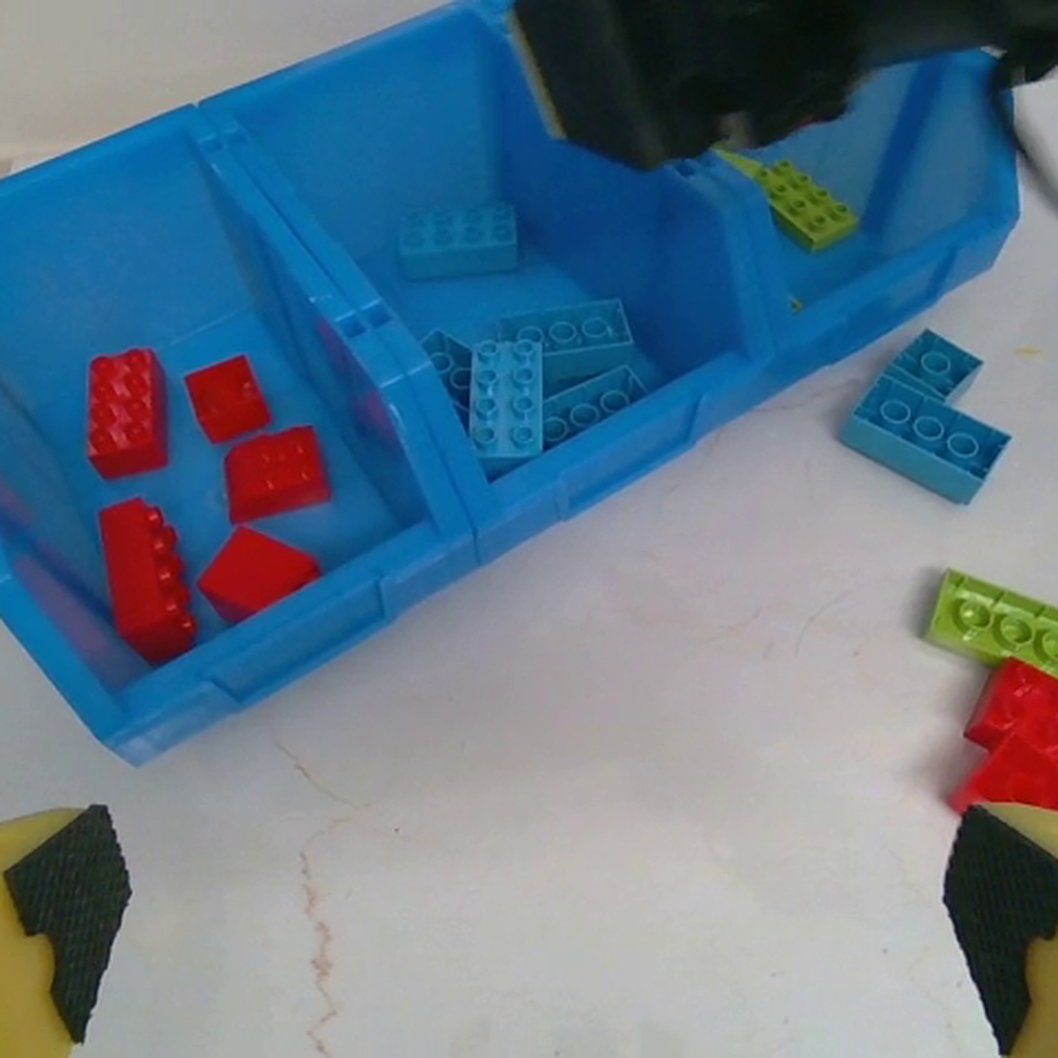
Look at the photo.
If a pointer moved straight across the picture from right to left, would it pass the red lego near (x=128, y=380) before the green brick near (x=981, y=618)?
no
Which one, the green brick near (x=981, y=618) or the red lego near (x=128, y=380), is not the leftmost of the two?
the green brick
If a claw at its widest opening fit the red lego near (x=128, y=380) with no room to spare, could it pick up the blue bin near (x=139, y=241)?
no
